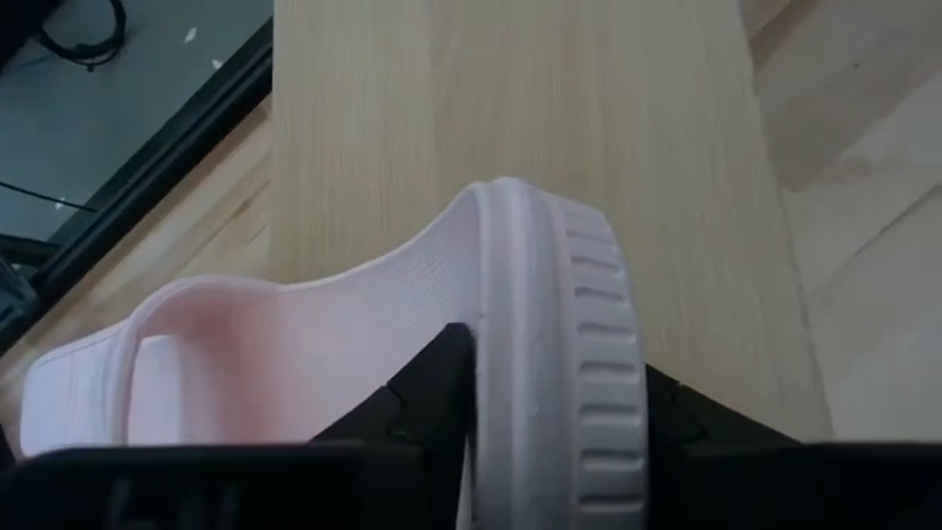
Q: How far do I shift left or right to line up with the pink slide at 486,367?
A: Left 8 millimetres
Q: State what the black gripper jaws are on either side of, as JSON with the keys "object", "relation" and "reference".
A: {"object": "black gripper jaws", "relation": "on either side of", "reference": "sole of the pink slide"}
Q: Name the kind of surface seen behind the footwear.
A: Light wood-grain board
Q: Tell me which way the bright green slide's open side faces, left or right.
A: The slide is pale pink, not green; its open side faces left.
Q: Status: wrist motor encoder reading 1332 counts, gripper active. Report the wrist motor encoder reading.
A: The wrist motor encoder reads 1332 counts.
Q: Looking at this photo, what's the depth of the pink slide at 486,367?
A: Approx. 81 millimetres
